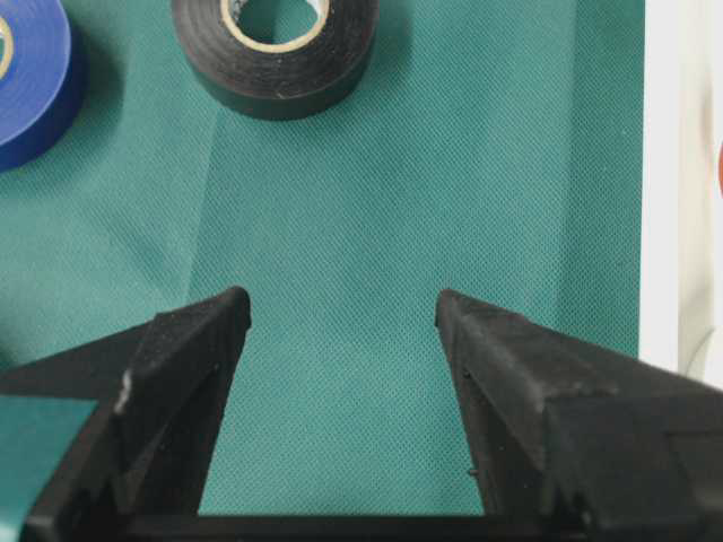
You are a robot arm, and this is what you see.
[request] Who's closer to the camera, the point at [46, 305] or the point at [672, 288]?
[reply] the point at [672, 288]
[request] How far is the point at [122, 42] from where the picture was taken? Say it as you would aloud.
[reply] two hundred sixty-four millimetres
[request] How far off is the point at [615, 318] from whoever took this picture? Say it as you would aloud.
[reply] two hundred fifty millimetres
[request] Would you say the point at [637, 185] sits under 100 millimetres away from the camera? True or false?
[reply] false
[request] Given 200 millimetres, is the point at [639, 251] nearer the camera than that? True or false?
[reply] false
